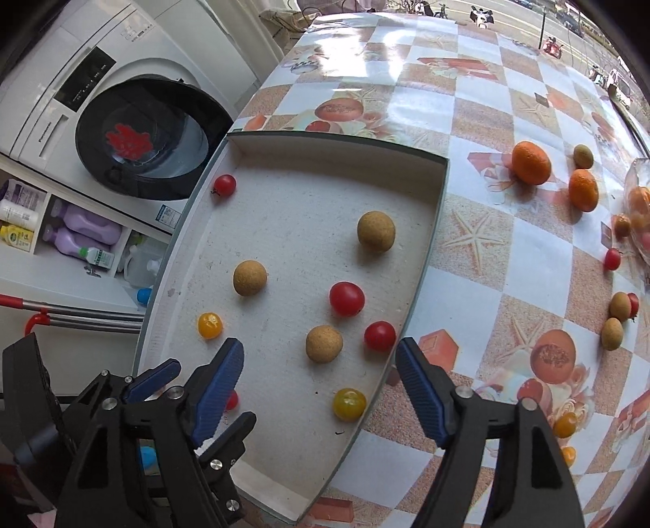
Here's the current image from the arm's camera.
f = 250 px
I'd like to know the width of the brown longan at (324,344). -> The brown longan at (324,344): about 0.024 metres.
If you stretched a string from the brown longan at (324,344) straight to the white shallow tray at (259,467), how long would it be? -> Best guess: 0.135 metres.
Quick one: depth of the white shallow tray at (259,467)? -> Close to 0.166 metres.
